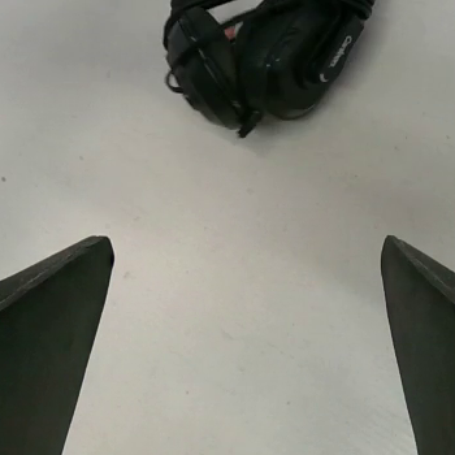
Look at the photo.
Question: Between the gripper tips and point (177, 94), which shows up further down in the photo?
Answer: the gripper tips

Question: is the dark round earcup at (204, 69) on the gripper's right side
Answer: nope

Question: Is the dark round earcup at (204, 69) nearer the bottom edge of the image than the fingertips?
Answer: nope

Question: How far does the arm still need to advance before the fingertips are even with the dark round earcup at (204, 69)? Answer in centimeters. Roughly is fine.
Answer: 19

